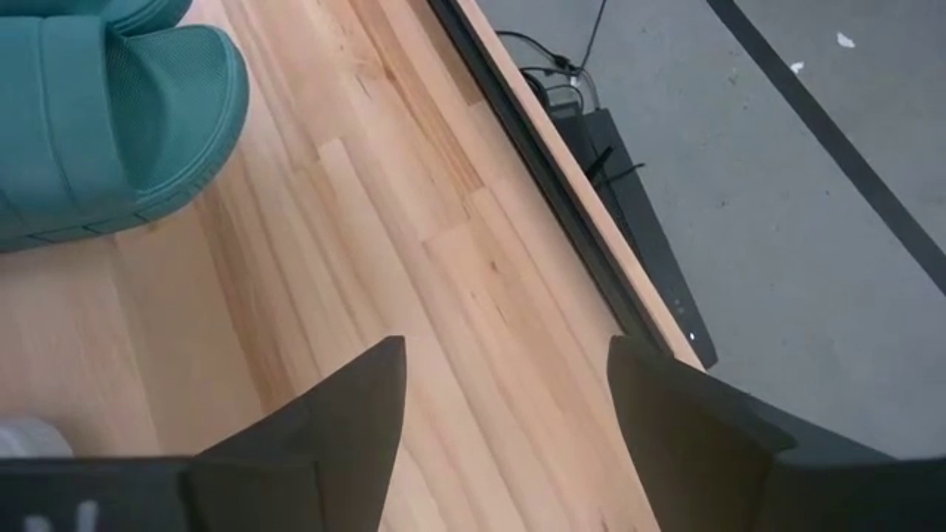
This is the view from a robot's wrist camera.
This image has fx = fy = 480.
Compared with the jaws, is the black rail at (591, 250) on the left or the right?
Right, judging by the image.

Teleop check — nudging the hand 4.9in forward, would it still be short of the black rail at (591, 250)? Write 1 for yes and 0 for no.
1

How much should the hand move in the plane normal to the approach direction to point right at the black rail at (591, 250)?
Shift 3.4in to the right and 2.5in down.

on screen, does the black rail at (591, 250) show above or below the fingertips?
In the picture, the black rail at (591, 250) is above the fingertips.

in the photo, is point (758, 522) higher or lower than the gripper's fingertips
Point (758, 522) is lower in the photo.

